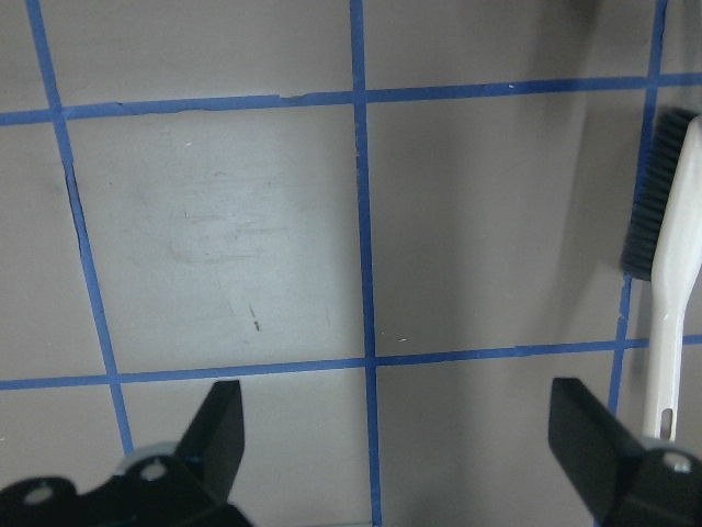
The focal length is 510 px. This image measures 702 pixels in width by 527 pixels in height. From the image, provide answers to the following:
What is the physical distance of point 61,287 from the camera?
44.6 centimetres

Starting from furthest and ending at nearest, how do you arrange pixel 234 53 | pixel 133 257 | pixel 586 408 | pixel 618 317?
pixel 618 317
pixel 133 257
pixel 234 53
pixel 586 408

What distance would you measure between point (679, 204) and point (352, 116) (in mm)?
264

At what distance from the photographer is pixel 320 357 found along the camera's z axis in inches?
18.88

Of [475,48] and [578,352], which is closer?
[475,48]

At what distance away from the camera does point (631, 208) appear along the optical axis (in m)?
0.450

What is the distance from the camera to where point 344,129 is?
0.417 m

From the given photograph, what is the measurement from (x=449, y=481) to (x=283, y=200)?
0.334 m

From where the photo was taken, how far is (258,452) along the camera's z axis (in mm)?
508

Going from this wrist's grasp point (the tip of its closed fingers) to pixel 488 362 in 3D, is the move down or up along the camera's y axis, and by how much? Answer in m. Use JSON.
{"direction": "down", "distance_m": 0.058}

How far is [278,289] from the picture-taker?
18.00 inches

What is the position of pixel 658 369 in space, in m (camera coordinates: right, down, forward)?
(0.245, 0.088, 0.419)

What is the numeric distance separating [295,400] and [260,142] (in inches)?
9.54

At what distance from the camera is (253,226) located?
43.8 centimetres

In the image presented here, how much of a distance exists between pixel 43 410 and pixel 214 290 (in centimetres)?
20.7

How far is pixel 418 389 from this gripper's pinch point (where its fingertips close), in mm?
349

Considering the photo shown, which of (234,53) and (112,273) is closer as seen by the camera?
(234,53)

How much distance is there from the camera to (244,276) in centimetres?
45.2

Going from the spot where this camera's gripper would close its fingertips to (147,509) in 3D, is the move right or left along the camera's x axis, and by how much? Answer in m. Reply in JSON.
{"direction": "left", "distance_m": 0.048}

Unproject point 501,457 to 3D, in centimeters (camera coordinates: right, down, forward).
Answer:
(14.5, 19.9, 52.4)

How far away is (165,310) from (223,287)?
0.057 metres

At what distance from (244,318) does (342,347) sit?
9.4 centimetres

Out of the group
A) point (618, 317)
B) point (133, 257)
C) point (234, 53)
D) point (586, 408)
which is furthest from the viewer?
point (618, 317)

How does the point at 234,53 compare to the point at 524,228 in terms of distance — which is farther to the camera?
the point at 524,228

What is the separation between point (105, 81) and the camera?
1.303ft

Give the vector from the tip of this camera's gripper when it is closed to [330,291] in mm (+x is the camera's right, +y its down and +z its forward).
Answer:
(-38, -12, 301)

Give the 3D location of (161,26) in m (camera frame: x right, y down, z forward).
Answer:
(-0.150, -0.178, 0.388)
